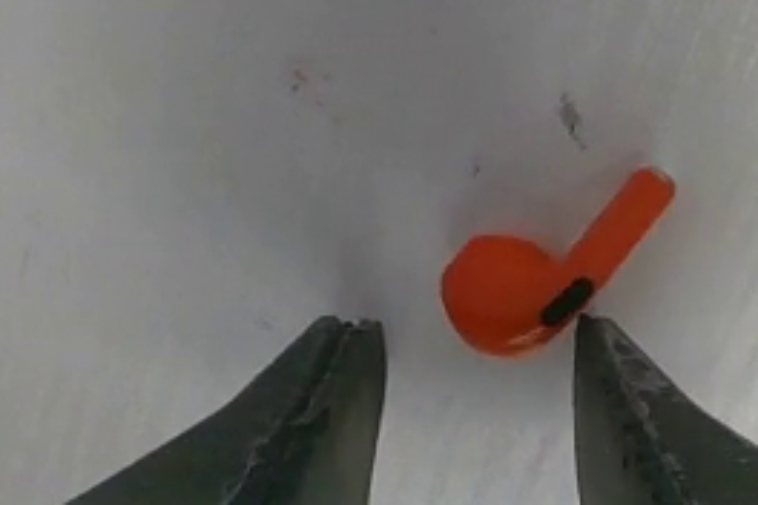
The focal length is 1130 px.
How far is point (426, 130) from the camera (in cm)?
14.5
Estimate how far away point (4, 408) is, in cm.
16.3
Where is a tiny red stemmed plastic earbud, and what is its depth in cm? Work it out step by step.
Location: (509, 294)
Edge pixels: (448, 316), (642, 236)
Apparent size = sqrt((642 - 448)^2 + (316 - 236)^2) = 210 px
True size ≈ 2.8 cm
Distance from the camera = focal length * true size / apparent size = 1130 * 2.8 / 210 = 15.1 cm
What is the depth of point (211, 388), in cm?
15.9
